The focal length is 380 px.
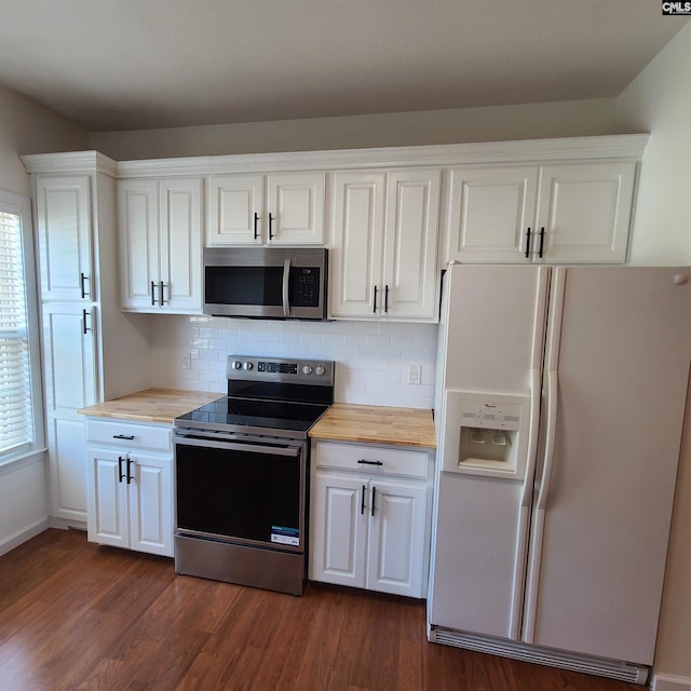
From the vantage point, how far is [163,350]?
110 inches

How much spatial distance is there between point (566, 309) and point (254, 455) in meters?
1.61

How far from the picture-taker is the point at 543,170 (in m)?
1.94

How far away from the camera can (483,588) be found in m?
1.69

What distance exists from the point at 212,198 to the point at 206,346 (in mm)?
1014

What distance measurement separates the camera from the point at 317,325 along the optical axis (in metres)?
2.54

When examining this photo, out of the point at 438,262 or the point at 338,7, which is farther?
the point at 438,262

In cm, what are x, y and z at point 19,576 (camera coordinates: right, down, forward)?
(-183, 130, 212)

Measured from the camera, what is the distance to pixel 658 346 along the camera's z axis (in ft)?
4.81

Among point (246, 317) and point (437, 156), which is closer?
point (437, 156)

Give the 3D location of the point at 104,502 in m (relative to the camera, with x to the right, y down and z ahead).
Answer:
(-1.44, 0.94, 2.25)

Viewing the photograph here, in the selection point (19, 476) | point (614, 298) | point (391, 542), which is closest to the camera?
point (614, 298)

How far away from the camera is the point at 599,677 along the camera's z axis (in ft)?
5.41

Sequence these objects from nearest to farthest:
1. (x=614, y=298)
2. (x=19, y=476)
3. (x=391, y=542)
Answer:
(x=614, y=298)
(x=391, y=542)
(x=19, y=476)

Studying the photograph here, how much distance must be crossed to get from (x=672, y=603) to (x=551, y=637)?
51 cm

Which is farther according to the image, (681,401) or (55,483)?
(55,483)

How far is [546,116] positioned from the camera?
7.20ft

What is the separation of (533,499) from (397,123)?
2211 mm

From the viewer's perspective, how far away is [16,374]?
236cm

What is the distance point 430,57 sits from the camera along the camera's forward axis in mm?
1791

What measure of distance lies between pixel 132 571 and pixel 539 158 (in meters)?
3.19

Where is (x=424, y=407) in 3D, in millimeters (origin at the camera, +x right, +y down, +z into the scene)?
(520, 407, 2469)

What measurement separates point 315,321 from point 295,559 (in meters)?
1.35
